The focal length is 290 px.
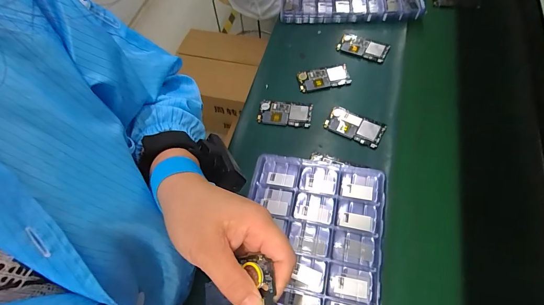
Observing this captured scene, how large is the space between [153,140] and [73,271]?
11.4 centimetres

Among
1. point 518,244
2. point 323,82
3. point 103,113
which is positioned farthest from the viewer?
point 323,82

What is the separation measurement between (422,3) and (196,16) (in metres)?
0.87

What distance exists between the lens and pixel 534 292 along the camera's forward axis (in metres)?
0.49

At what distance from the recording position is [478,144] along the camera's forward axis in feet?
1.87

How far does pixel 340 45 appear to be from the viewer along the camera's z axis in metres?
0.72

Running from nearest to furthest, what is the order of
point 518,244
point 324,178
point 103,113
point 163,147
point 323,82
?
point 103,113
point 163,147
point 324,178
point 518,244
point 323,82

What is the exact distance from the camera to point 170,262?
29.3cm

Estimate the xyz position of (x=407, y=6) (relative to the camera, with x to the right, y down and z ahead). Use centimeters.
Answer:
(32.6, -35.4, 70.9)

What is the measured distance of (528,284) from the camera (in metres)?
0.50

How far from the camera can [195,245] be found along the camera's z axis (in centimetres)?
20.3

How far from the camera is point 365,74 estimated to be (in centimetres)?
69.4

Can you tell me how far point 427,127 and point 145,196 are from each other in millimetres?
577

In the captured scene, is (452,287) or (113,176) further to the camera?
(452,287)

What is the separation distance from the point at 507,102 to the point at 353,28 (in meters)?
0.37

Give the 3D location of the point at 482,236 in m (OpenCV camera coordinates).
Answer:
(0.395, 0.158, 0.554)

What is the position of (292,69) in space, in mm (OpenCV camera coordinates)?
(51, -204, 721)

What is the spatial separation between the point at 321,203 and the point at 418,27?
54.0cm

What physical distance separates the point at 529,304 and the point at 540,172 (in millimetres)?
225

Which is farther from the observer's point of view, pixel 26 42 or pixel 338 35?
pixel 338 35

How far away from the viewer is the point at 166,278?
304mm

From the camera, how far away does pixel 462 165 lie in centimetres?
57.5

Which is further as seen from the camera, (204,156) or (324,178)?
(324,178)
